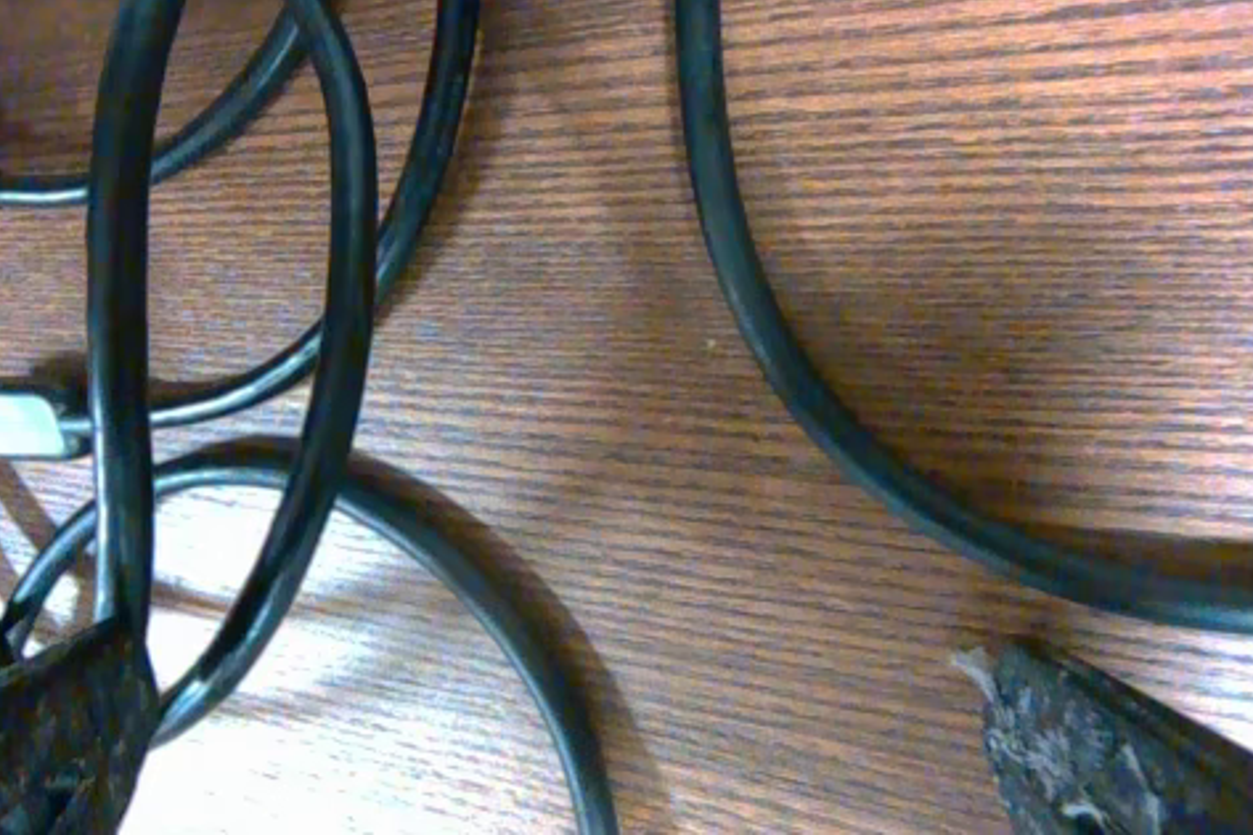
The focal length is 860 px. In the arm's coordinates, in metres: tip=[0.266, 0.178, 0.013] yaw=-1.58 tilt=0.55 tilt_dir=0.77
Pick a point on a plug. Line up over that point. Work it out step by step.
Plug: at (17, 412)
Where the gripper would land: (648, 603)
Gap right in the image ≈ -0.122 m
Gap up in the image ≈ 0.020 m
Image right, in the arm's axes = (cos(yaw), sin(yaw)) = (cos(-1.58), sin(-1.58)) = (-0.009, -1.000)
Image up, in the arm's axes = (-sin(yaw), cos(yaw)) = (1.000, -0.009)
Move = gap right × image right + gap up × image up = -0.122 × (-0.009, -1.000) + 0.020 × (1.000, -0.009) = (0.021, 0.122) m
Target = tip + move = (0.266, 0.178) + (0.021, 0.122) = (0.287, 0.300) m
Length of the move = √(0.021² + 0.122²) = 0.124 m
Already lined up (within 0.02 m)? 0.124 ≥ 0.02, so no
